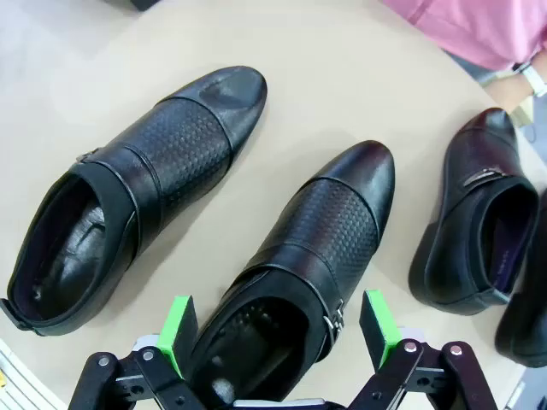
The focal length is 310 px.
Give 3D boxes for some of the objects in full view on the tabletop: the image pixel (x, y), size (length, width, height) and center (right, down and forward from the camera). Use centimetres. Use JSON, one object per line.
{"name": "black leather shoe", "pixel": [282, 314], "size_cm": [22.8, 7.5, 10.1], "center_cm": [3.0, 3.7, 21.7]}
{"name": "black leather shoe", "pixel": [468, 260], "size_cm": [24.8, 7.5, 9.4], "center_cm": [20.7, -1.8, 25.6]}

